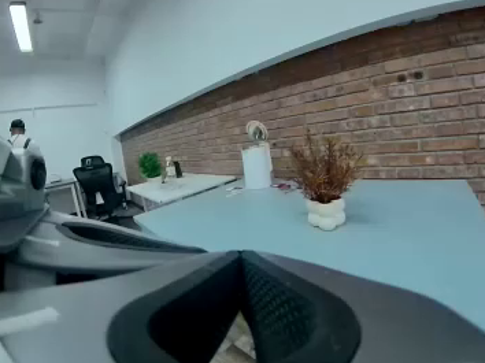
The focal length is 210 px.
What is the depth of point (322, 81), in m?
0.964
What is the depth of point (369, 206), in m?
0.601
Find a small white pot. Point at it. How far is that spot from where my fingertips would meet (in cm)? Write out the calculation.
Where the fingertips would meet: pixel (226, 249), depth ≈ 10.7 cm
Small white pot: pixel (329, 215), depth ≈ 50.7 cm
Forward = object depth - fingertip depth = 50.7 - 10.7 = 40.0 cm
Right of the fingertips ≈ 24.4 cm
Down from the fingertips ≈ 11.3 cm
Distance = √(forward² + right² + down²) = √(40.0² + 24.4² + 11.3²) = 48.2 cm
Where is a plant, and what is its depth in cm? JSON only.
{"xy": [326, 167], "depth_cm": 49.6}
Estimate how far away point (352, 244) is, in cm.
42.6
